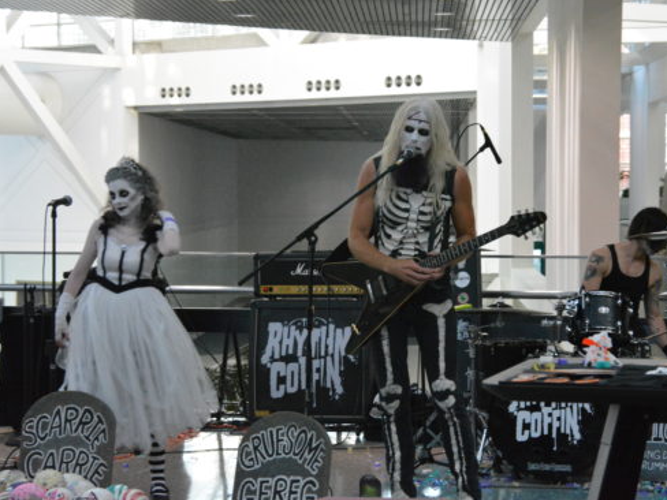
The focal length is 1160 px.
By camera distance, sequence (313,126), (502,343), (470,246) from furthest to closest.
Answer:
(313,126) → (502,343) → (470,246)

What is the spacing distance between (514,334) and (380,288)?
8.32 feet

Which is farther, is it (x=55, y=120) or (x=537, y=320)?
(x=55, y=120)

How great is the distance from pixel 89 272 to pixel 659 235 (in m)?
2.69

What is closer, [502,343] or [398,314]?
[398,314]

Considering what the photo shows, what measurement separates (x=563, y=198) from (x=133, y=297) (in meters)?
5.23

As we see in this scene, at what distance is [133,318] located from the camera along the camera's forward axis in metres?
5.15

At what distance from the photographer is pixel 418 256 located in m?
4.27

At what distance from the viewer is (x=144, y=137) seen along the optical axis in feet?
74.1

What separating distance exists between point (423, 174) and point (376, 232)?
0.95 feet

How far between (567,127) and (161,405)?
17.2 ft

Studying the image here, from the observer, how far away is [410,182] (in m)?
4.33

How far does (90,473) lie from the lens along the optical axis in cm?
406

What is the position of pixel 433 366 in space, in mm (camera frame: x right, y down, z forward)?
(368, 428, 4227)

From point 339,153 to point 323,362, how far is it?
24.7 metres

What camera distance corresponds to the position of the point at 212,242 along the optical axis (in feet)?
90.2

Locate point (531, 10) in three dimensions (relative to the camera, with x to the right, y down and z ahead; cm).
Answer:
(221, -269, 1290)

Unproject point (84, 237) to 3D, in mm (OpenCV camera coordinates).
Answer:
(-4629, -241, 21596)

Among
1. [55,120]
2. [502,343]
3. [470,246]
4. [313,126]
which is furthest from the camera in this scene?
[313,126]

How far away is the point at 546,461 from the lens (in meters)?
5.59

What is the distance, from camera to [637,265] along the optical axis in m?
5.82

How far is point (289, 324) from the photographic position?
674 cm

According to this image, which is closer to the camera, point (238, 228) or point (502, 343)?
point (502, 343)
